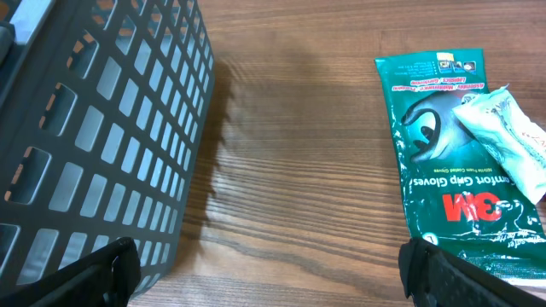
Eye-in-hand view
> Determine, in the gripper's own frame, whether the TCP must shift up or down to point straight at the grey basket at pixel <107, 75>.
Up
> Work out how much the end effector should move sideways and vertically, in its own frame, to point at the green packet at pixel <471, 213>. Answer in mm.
Right 217 mm, down 119 mm
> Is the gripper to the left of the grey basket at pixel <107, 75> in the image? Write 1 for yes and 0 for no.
0
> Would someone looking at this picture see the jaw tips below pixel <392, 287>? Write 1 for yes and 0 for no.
0
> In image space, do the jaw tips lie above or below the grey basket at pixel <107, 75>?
Below
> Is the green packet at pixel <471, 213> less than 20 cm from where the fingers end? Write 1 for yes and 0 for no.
0
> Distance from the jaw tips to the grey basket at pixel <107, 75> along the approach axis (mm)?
Approximately 110 mm
